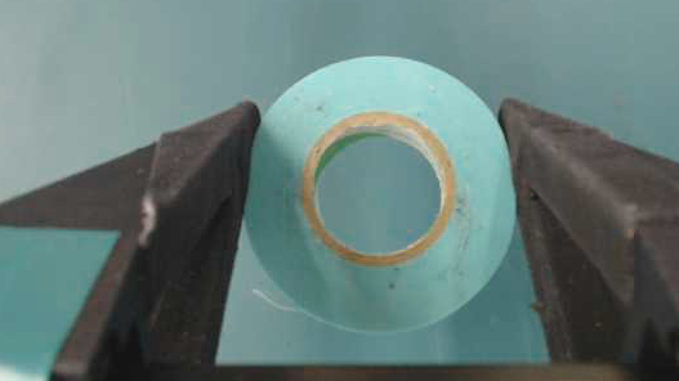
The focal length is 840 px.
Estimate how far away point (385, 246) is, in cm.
21.8
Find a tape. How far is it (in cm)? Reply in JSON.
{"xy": [398, 98], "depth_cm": 15.2}
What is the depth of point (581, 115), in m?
0.226
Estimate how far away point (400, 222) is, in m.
0.220
